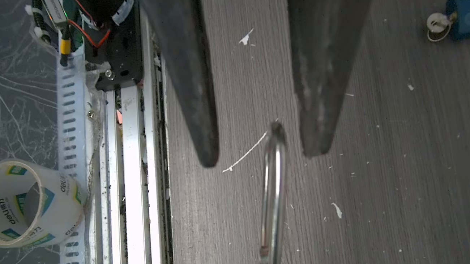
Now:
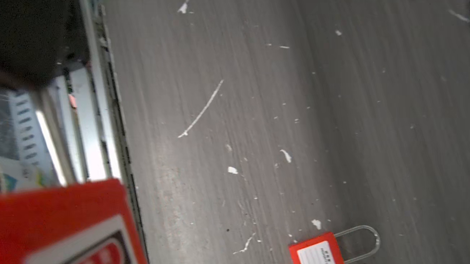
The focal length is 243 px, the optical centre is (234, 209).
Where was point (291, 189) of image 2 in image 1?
[338, 247]
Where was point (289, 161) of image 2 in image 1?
[339, 217]
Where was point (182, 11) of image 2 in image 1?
[244, 42]
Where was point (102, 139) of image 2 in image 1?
[143, 161]
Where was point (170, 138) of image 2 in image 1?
[214, 170]
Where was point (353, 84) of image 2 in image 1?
[421, 144]
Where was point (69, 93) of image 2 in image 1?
[117, 109]
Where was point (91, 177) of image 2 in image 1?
[127, 197]
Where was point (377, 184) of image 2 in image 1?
[438, 258]
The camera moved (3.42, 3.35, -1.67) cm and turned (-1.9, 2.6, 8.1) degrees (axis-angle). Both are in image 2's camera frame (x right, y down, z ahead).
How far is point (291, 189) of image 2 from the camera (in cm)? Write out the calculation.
Same point in image 1: (338, 247)
Lens distortion: small
Corrected for the turn = (338, 247) rotated by (1.9, -2.6, -8.1) degrees = (329, 224)
Shift in x = 329 - 291 = 38 px
Pixels from centre = 329 - 234 = 95 px
Depth = (focal length * move right - pixels from centre * move ahead) / shift = (243 * 3.42 - 95 * (-1.67)) / 38 = (831.06 - (-158.65)) / 38 = 989.71 / 38 = 26.0 cm
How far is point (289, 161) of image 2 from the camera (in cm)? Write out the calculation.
Same point in image 1: (339, 217)
Lens distortion: small
Corrected for the turn = (339, 217) rotated by (1.9, -2.6, -8.1) degrees = (326, 195)
Shift in x = 326 - 289 = 37 px
Pixels from centre = 326 - 234 = 92 px
Depth = (focal length * move right - pixels from centre * move ahead) / shift = (243 * 3.42 - 92 * (-1.67)) / 37 = (831.06 - (-153.64)) / 37 = 984.7 / 37 = 26.6 cm
